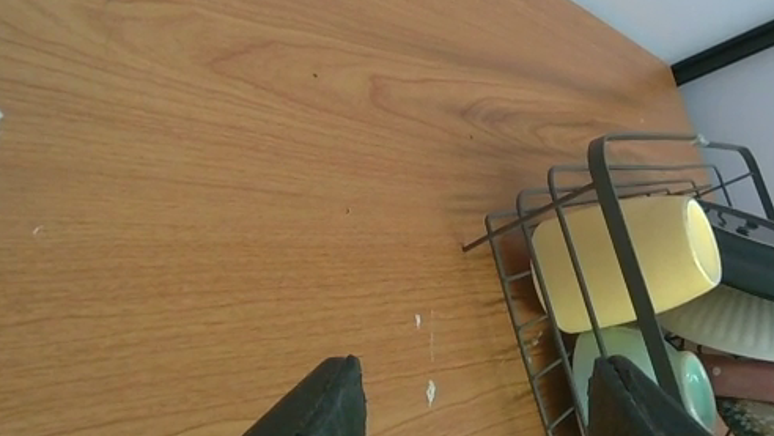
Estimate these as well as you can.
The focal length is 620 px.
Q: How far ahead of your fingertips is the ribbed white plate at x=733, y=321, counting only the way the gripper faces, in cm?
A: 29 centimetres
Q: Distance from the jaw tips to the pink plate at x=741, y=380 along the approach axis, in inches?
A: 11 inches
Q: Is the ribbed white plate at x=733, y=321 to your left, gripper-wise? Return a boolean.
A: false
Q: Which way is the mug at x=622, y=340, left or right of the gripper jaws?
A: right
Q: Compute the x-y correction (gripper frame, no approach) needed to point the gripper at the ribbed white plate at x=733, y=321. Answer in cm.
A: 19 centimetres right, 22 centimetres down
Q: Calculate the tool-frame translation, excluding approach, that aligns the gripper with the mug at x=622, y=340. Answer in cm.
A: 10 centimetres right, 20 centimetres down
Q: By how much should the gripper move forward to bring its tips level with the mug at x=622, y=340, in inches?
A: 10 inches
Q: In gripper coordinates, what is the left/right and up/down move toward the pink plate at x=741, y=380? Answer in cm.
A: 20 centimetres right, 25 centimetres down
